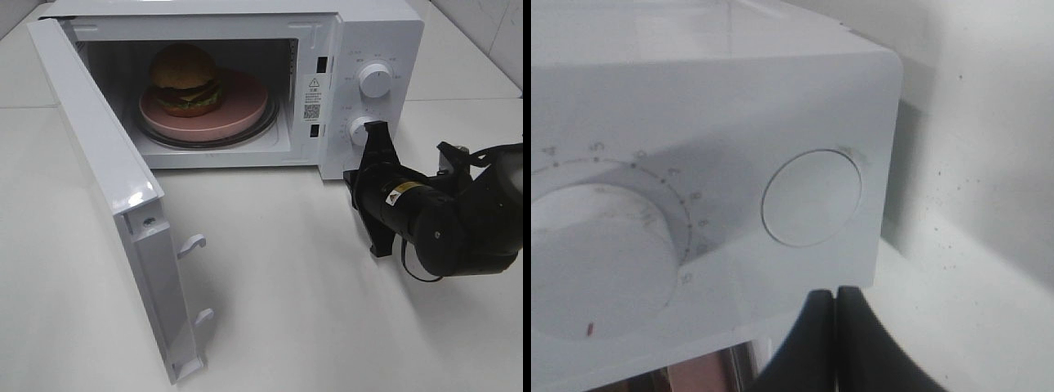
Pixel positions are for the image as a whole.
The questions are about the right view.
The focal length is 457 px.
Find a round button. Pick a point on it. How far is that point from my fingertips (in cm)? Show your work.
Where the fingertips would meet: pixel (843, 357), depth ≈ 11.6 cm
Round button: pixel (810, 196), depth ≈ 14.5 cm
Ahead = object depth - fingertip depth = 14.5 - 11.6 = 2.9 cm
Right of the fingertips ≈ -0.9 cm
Down from the fingertips ≈ -4.1 cm
Straight-line distance = sqrt(ahead^2 + right^2 + down^2) = sqrt(2.9^2 + (-0.9)^2 + (-4.1)^2) = 5.1 cm
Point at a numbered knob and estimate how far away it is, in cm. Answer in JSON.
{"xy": [600, 248], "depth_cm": 10.4}
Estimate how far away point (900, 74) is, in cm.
14.0
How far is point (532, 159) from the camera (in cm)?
10.4
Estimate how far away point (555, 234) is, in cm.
9.9
